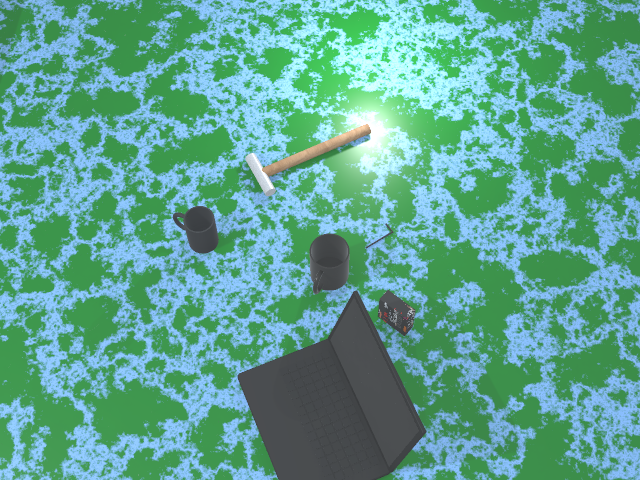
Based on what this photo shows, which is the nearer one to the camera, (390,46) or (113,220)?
(113,220)

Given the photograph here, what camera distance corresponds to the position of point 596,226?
2.215 meters

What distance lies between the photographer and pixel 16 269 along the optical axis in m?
2.175

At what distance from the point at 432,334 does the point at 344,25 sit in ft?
2.873

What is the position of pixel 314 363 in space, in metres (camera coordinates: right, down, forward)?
(-0.011, 0.258, 2.048)

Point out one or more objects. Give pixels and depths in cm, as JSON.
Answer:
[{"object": "box", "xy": [396, 312], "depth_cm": 202.5}, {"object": "laptop", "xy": [334, 405], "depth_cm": 200.3}]

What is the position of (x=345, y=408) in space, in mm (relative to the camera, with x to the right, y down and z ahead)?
(52, 343, 2000)

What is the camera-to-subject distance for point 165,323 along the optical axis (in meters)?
2.108

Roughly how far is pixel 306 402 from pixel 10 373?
0.624 metres

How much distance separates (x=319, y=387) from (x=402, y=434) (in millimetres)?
236

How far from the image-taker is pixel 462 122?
7.736ft

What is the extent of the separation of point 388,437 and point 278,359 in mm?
295

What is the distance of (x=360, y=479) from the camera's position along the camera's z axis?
1929 mm

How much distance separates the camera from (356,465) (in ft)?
6.369

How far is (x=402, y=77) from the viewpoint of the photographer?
7.957 ft

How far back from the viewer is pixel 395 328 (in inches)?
82.32

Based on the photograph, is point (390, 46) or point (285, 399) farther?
point (390, 46)

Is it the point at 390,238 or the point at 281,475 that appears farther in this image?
the point at 390,238
